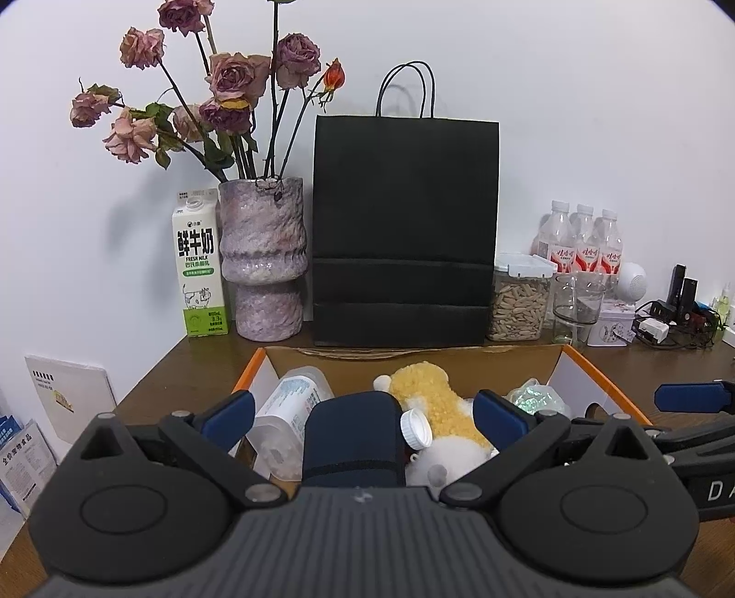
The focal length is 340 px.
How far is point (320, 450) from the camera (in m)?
0.213
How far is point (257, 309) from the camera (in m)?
0.488
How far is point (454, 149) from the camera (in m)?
0.408
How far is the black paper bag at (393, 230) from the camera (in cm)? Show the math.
Physical size ≈ 24.8 cm
Endpoints: (313, 229), (495, 233)
Size in the image = √((495 - 313)² + (233 - 229)²) = 182 px
Distance from the camera = focal length · physical size / size in the image = 340 · 24.8 / 182 = 46.3 cm
